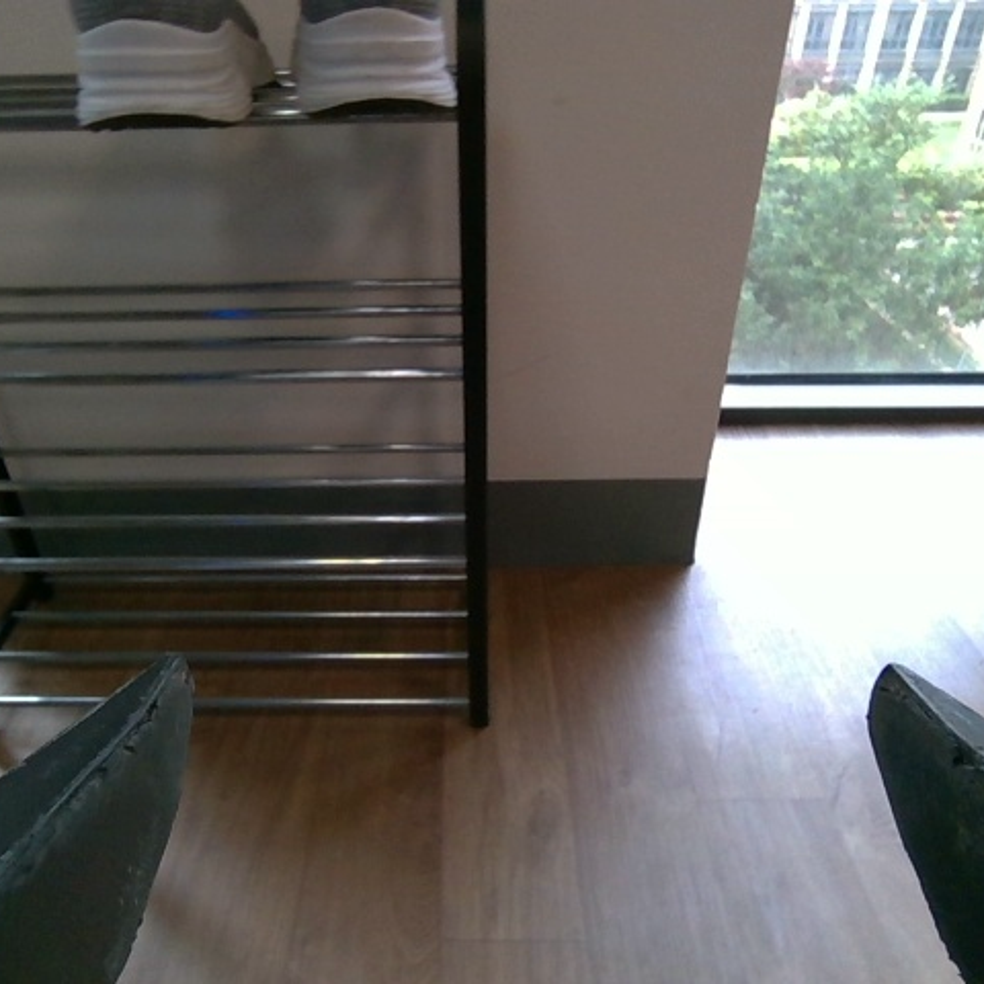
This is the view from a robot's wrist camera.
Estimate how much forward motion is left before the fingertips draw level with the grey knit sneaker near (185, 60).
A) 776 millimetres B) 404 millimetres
B
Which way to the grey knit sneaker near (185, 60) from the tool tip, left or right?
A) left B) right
A
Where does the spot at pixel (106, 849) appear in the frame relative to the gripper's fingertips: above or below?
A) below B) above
A
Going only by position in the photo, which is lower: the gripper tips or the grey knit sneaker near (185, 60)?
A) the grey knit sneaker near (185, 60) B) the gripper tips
B
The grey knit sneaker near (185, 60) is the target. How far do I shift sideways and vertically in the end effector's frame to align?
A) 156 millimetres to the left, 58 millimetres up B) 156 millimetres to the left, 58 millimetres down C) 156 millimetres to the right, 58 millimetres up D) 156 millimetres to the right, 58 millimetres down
A
